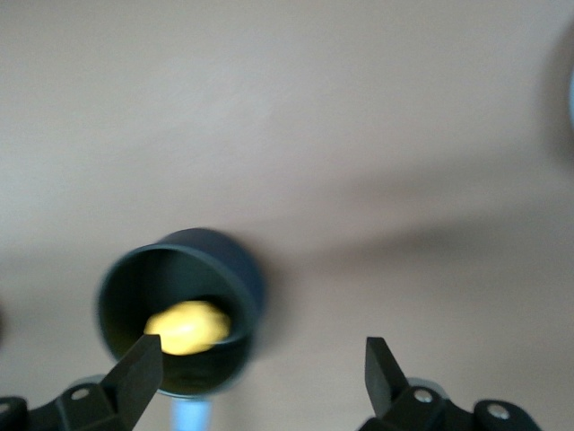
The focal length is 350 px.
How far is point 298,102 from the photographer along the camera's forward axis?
1.185 feet

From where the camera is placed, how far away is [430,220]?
36.8 centimetres

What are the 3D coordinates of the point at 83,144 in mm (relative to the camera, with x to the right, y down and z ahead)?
(-241, -85, 405)

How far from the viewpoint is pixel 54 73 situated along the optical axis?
15.37 inches

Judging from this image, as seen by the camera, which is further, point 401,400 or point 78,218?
point 78,218

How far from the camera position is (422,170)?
1.176 ft

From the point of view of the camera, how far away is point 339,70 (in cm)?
34.9

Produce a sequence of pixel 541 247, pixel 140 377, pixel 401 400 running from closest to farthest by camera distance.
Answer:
pixel 401 400 < pixel 140 377 < pixel 541 247

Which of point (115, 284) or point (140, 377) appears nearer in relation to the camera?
point (140, 377)

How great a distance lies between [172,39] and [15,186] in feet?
0.894

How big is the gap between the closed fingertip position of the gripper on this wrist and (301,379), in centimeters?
30.5

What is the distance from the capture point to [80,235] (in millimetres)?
432

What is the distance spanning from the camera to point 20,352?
48.5 centimetres

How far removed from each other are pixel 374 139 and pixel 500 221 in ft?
0.514

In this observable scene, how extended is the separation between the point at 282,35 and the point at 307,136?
104 mm

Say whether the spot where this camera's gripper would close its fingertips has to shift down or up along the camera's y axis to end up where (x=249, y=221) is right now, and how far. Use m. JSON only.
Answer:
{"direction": "up", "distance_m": 0.055}

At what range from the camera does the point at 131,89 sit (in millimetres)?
382

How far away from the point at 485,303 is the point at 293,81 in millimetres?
317

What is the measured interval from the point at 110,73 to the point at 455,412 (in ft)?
1.416

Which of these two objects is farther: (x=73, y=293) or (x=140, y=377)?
(x=73, y=293)

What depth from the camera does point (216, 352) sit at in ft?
1.307

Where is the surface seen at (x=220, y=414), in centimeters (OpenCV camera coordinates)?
(-9.3, 26.4, 46.1)

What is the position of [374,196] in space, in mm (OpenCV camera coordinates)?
(91, -22, 371)

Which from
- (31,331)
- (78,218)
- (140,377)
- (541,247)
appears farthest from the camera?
(31,331)

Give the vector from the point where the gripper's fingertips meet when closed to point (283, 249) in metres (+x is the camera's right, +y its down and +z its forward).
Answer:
(0.005, -0.023, 0.235)

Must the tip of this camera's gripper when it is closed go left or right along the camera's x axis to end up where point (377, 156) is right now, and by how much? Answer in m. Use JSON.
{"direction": "right", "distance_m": 0.102}

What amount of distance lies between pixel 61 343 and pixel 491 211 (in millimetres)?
565
